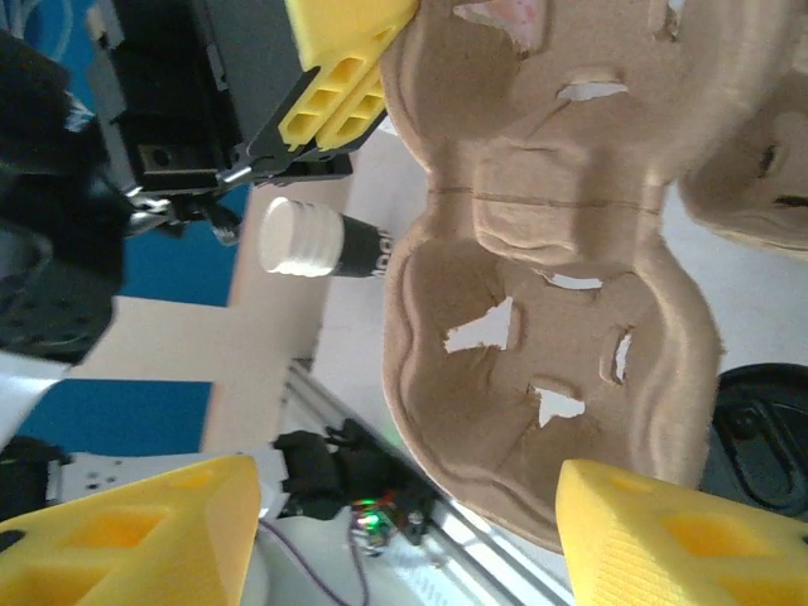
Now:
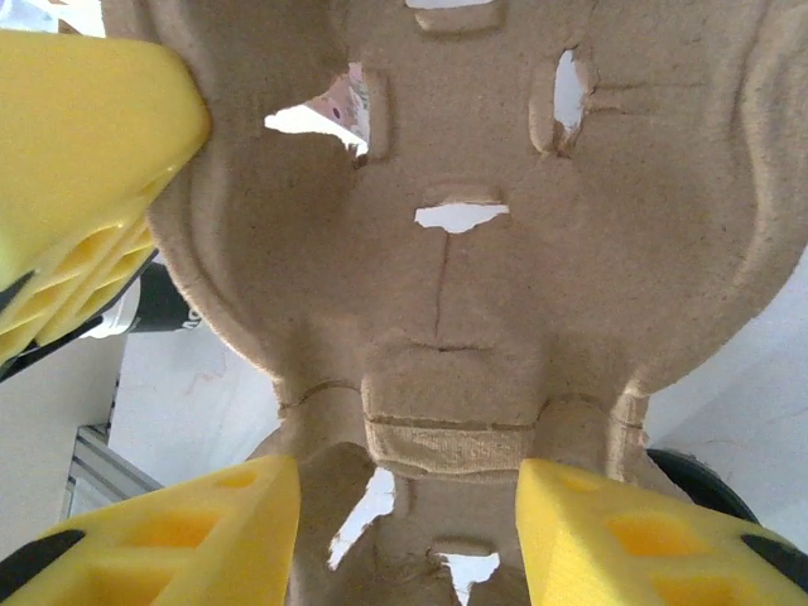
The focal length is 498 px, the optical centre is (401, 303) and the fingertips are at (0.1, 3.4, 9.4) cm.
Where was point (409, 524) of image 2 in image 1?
[518, 360]
